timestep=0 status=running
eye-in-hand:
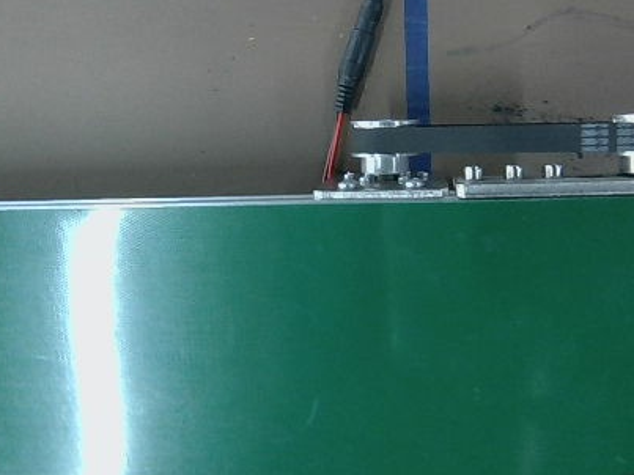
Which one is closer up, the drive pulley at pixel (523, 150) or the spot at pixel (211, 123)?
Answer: drive pulley at pixel (523, 150)
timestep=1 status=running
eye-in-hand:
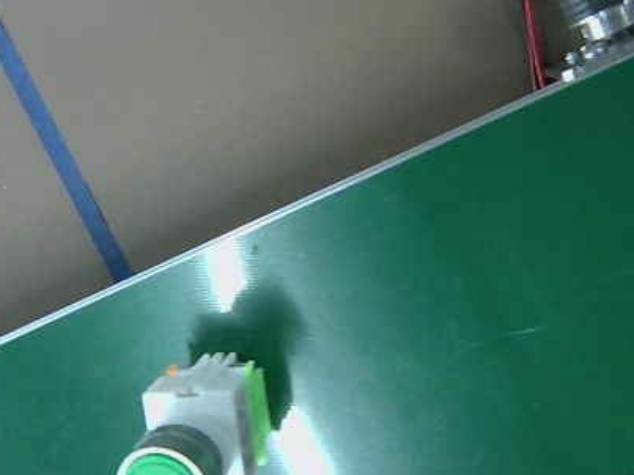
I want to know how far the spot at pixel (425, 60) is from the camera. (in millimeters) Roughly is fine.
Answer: 292
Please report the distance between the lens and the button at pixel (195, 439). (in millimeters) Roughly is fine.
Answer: 229
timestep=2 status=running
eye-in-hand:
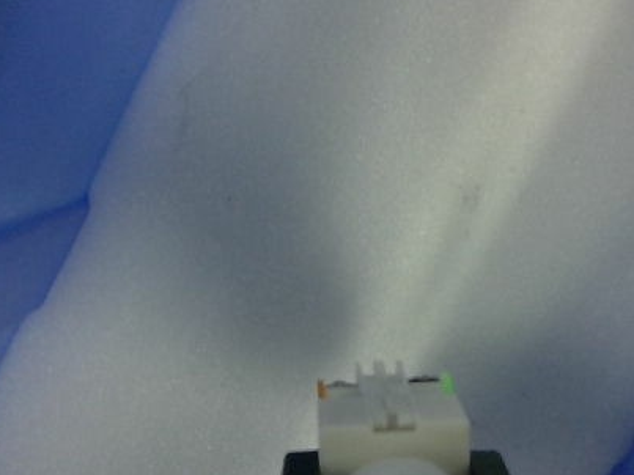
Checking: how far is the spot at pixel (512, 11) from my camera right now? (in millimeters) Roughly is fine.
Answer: 227
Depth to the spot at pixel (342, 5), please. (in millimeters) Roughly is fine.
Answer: 224
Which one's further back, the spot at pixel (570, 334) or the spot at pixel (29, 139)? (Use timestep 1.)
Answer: spot at pixel (29, 139)
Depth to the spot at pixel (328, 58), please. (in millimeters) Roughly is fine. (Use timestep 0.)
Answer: 323
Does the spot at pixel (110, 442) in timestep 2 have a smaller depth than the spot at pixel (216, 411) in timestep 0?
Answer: Yes
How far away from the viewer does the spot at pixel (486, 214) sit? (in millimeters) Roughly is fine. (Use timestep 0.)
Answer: 257
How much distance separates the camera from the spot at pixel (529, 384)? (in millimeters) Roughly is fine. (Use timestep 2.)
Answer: 245
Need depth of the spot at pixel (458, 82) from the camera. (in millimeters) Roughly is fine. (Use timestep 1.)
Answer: 292
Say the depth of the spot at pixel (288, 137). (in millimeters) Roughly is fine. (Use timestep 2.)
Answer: 230
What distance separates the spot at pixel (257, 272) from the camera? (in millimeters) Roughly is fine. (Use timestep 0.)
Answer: 271
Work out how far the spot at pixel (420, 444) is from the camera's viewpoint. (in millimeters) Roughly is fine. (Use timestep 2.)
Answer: 154
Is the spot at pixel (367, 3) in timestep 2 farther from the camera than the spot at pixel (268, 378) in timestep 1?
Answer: No
